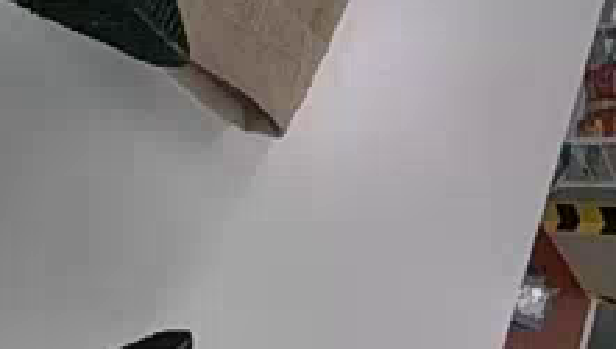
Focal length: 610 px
1. How far away does the surface at column 132, row 196 sit from the point where this was shot? Answer in cm.
30 centimeters
2. Where along the depth axis is the towel located at column 268, row 1, counting from the camera? Answer in cm.
31 centimeters
3. Estimate depth: the surface at column 235, row 319. Answer in cm.
34 centimeters
